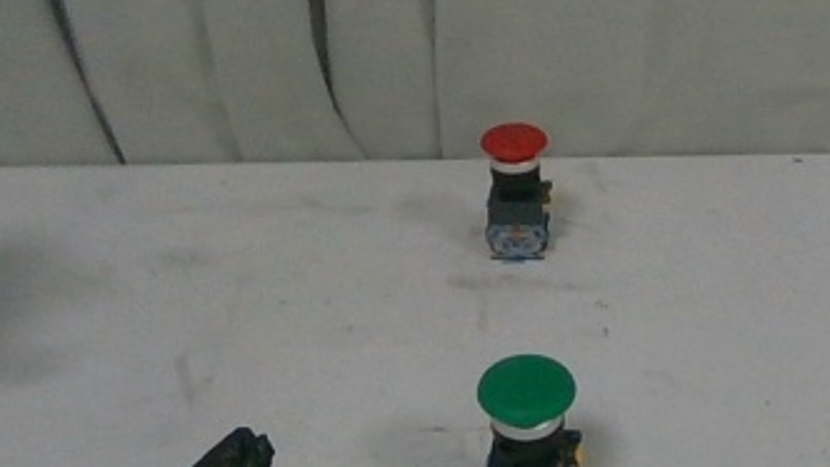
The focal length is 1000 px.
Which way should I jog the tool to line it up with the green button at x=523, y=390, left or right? left
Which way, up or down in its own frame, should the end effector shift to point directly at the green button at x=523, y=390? down
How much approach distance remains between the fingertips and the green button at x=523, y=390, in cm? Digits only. 22
